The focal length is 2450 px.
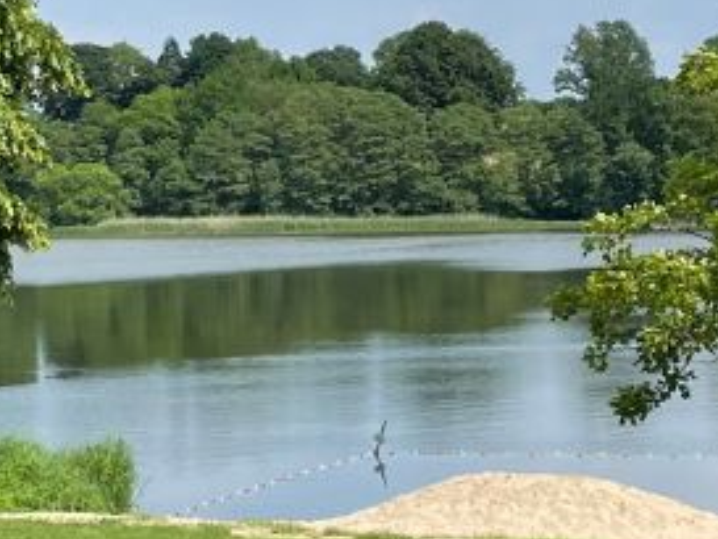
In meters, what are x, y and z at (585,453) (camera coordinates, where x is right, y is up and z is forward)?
(3.85, -3.15, 42.23)

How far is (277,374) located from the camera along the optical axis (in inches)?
2214

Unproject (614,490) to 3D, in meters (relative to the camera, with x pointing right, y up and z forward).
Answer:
(3.23, -2.81, 31.38)

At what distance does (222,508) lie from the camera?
34283 millimetres

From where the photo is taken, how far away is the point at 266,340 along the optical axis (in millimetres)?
66823

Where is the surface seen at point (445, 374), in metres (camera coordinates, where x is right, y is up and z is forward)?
(1.97, -2.41, 56.44)

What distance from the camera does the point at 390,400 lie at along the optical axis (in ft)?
166

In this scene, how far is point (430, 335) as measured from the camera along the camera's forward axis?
6844 centimetres

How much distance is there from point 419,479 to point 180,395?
14218mm

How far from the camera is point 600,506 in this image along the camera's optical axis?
1206 inches

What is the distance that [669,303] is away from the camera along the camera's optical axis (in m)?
17.2

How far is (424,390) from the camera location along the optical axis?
5298 cm

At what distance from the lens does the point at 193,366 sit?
58.4 m
